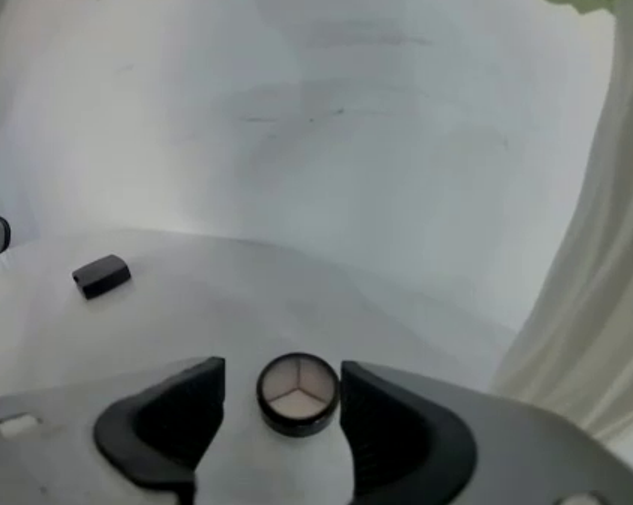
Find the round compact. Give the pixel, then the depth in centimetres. (x=299, y=394), 12 cm
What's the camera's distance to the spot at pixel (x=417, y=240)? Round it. 28 cm.
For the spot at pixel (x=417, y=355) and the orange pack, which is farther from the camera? No orange pack in view.
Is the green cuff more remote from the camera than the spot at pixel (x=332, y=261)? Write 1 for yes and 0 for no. Not in view.
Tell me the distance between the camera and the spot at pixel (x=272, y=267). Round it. 27 cm.
